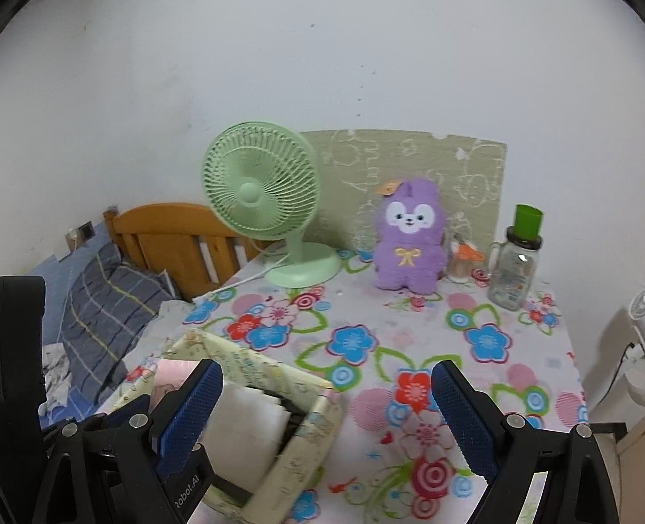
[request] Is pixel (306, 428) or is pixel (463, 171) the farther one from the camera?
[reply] Pixel (463, 171).
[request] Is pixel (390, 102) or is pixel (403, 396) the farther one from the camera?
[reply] Pixel (390, 102).
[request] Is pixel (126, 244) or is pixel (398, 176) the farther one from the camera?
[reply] Pixel (126, 244).
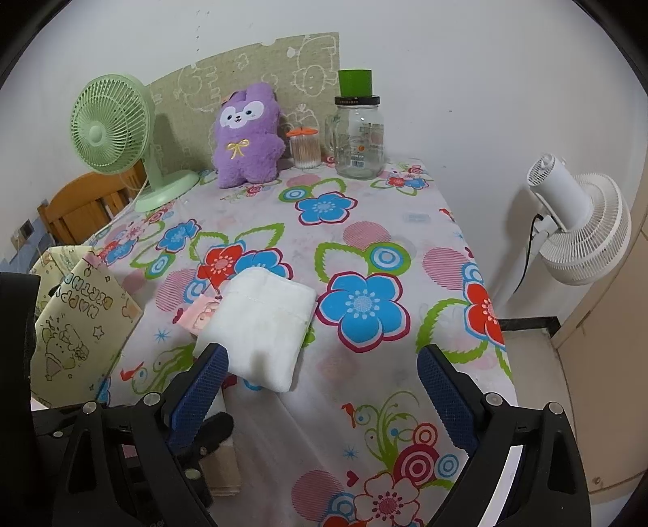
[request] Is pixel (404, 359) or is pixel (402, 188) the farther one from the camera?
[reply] Pixel (402, 188).
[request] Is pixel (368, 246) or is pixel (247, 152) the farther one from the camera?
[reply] Pixel (247, 152).
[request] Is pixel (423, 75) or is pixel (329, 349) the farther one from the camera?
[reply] Pixel (423, 75).
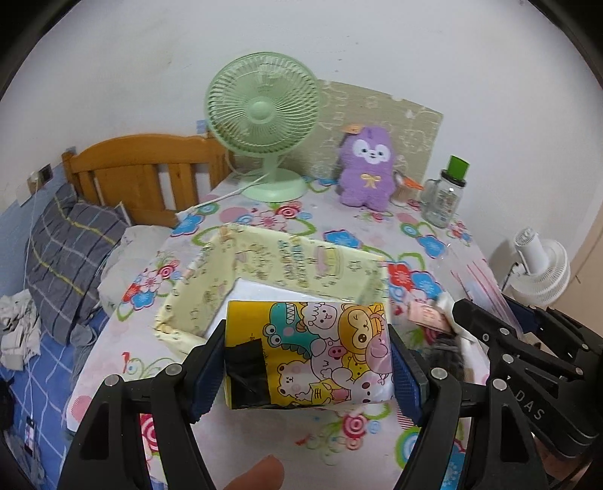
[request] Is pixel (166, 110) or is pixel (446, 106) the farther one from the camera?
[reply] Pixel (166, 110).
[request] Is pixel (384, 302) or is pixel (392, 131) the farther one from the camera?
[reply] Pixel (392, 131).
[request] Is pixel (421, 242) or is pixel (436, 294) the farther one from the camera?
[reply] Pixel (421, 242).
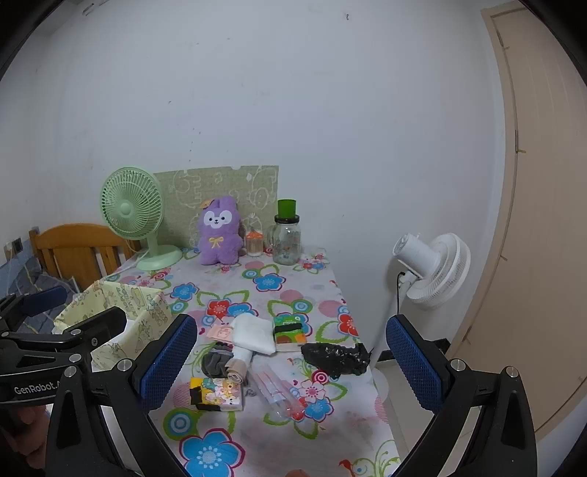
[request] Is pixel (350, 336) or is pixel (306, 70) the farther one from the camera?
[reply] Pixel (306, 70).
